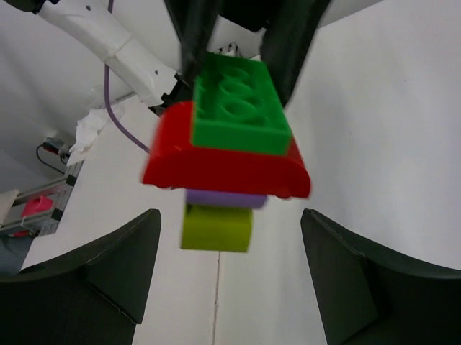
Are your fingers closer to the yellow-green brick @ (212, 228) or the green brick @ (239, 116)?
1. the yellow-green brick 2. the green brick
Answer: 1.
